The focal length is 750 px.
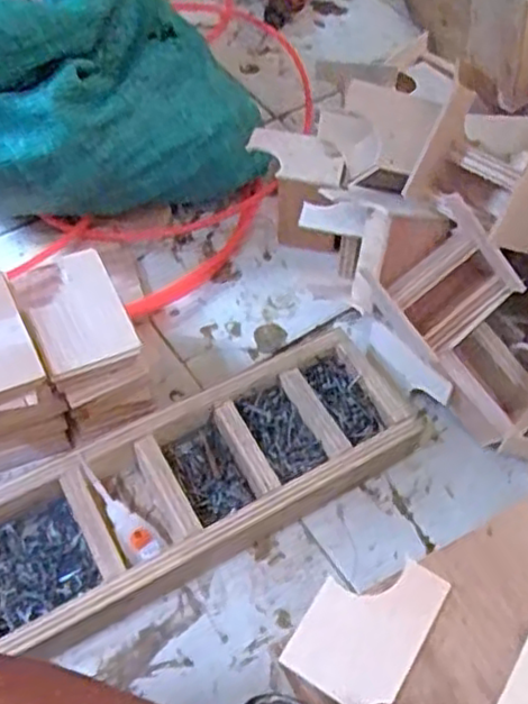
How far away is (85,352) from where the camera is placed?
59.1 cm

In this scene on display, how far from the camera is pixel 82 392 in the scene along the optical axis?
0.614 m

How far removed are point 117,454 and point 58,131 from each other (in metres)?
0.297

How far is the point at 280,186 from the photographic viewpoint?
82.5 centimetres

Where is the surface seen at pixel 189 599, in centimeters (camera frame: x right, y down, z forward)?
(-6.1, 20.1, 60.9)

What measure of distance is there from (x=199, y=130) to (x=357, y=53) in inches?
15.86

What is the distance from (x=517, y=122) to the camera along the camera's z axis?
658 millimetres

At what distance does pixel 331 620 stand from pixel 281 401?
25.0 cm

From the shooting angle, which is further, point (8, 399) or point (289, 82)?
point (289, 82)

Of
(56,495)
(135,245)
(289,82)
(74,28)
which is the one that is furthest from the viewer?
(289,82)

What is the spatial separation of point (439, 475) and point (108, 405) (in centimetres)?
30.6

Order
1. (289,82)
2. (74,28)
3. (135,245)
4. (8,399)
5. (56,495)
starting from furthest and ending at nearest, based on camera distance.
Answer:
(289,82), (135,245), (74,28), (56,495), (8,399)

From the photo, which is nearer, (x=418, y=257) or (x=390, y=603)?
(x=390, y=603)

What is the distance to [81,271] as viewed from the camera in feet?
2.045

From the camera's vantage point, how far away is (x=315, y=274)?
0.799 m

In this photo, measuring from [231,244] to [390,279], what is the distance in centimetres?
21.9

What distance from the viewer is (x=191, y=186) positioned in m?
0.808

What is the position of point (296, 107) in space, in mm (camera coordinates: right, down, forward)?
(42, -314, 961)

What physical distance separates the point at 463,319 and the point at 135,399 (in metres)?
0.300

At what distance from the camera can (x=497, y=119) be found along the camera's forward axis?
0.658 metres

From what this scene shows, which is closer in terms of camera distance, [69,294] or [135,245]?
[69,294]

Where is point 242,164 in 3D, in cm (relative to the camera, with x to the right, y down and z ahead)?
(-2.3, -20.4, 81.6)

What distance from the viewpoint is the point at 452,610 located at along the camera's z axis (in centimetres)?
48.1
